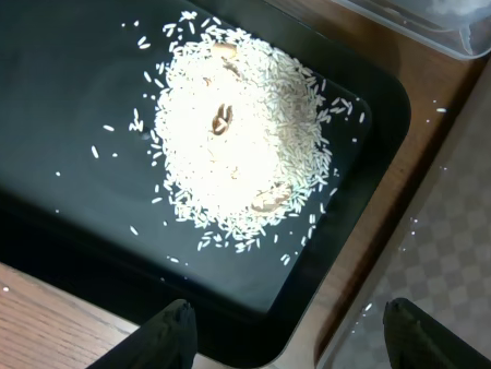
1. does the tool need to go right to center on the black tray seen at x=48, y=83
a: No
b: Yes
a
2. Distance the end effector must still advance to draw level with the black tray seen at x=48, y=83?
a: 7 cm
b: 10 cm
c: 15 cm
c
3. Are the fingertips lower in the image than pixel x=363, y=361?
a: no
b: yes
a
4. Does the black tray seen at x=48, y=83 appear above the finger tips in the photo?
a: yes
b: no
a
